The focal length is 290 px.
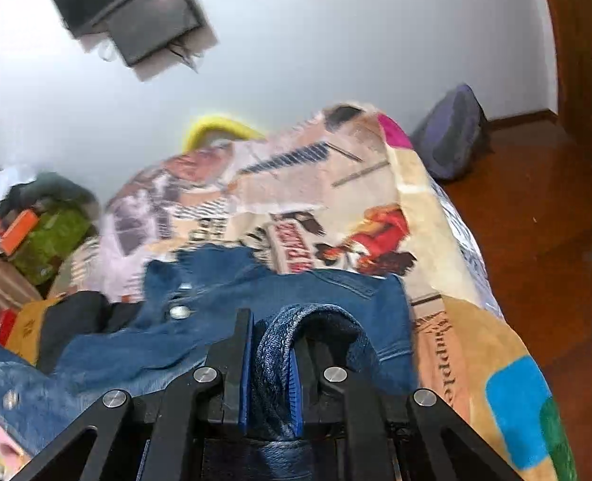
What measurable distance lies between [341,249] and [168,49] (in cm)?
122.0

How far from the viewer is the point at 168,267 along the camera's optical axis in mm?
402

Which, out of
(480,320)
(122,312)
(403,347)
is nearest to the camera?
(403,347)

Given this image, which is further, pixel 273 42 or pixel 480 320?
pixel 273 42

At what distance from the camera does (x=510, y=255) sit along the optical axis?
851mm

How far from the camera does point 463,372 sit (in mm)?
212

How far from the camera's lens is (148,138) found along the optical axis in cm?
130.8

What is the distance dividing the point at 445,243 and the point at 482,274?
13.6 cm

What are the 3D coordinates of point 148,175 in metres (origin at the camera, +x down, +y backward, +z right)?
(-0.176, -0.692, -0.388)

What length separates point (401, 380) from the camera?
0.195 meters

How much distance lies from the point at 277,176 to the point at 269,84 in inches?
33.54

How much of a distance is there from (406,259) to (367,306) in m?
0.193

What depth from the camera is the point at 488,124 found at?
136.0 centimetres

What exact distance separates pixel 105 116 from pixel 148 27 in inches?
21.69

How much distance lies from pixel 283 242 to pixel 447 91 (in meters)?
1.388

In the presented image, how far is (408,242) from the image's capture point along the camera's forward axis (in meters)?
0.447

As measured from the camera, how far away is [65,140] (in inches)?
47.41

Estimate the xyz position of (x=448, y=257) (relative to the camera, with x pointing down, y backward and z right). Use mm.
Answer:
(25, -415, 241)

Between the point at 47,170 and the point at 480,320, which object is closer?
the point at 480,320

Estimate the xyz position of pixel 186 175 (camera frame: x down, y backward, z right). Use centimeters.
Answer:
(-16.4, -67.8, -26.9)

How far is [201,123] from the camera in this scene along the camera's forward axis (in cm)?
128.8

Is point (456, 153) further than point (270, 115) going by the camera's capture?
No

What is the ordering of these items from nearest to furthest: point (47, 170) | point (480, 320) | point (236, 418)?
point (236, 418) → point (480, 320) → point (47, 170)
